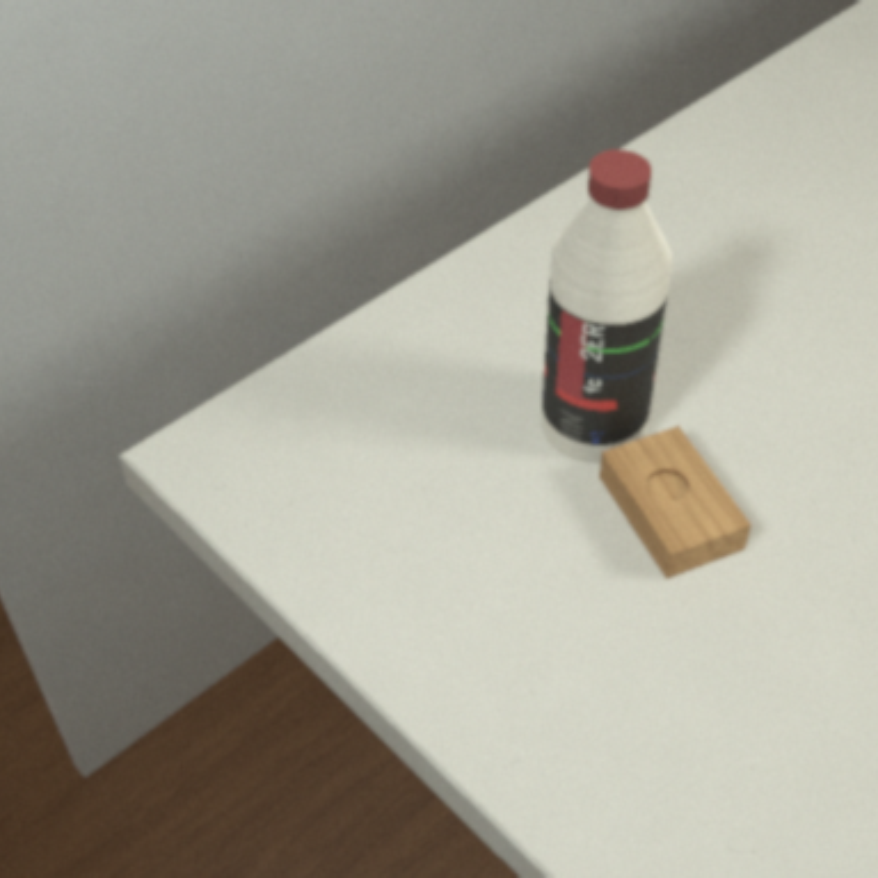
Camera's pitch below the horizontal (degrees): 49
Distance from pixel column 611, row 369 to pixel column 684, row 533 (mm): 93
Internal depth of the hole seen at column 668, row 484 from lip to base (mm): 4
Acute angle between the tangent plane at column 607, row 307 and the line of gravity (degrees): 1
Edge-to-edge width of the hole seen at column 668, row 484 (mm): 23
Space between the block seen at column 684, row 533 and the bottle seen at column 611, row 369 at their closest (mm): 7
